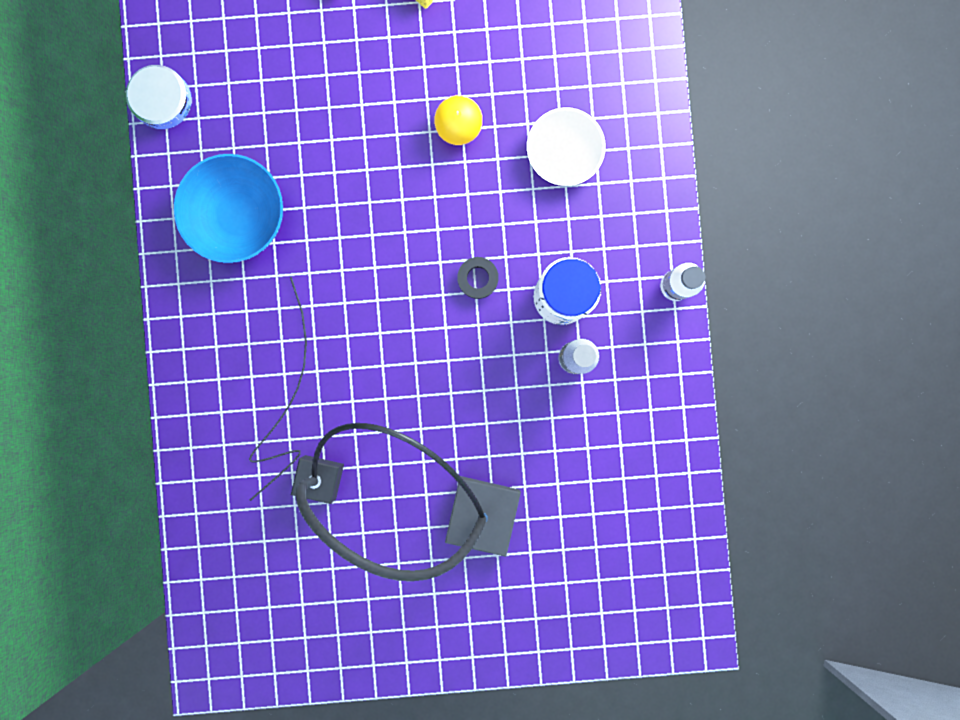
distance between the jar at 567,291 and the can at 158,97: 2.1 ft
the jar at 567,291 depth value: 3.8 ft
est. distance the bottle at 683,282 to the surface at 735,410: 3.0 ft
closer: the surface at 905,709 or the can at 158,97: the can at 158,97
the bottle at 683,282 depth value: 3.9 ft
